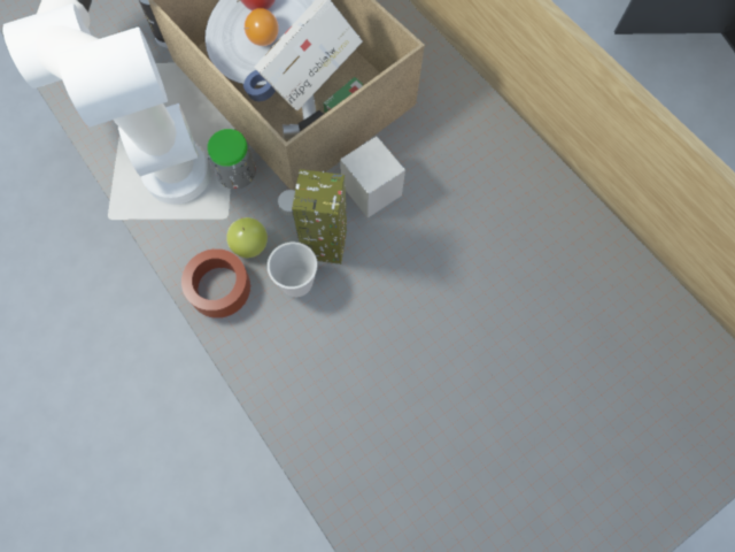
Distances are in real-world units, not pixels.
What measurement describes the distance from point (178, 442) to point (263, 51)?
122.0 centimetres

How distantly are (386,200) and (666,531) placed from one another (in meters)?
0.687

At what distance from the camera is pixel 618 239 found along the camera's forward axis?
3.776 ft

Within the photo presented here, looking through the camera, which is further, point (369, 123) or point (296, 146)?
point (369, 123)

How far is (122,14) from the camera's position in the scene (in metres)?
1.310

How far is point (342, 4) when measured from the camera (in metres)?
1.201

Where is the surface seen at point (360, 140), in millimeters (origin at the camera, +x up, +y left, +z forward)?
(253, 15, 1190)

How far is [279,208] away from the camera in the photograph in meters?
1.161

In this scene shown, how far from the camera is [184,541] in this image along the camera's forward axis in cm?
178.6

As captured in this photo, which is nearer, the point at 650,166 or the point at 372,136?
the point at 650,166

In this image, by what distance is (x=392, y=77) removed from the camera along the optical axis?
1089mm

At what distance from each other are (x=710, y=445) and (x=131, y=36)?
3.400 feet

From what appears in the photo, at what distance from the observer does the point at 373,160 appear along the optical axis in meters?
1.090

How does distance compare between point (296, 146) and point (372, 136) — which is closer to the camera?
point (296, 146)

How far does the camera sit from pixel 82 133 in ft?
3.974

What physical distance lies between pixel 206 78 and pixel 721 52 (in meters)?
2.050

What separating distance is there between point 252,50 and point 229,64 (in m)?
0.052

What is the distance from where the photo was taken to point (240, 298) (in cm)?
106.4

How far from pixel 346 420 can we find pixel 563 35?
711 millimetres

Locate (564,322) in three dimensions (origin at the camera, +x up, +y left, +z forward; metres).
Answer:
(-0.079, -0.333, 1.098)

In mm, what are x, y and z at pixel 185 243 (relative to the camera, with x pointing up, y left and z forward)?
(60, 331, 1137)
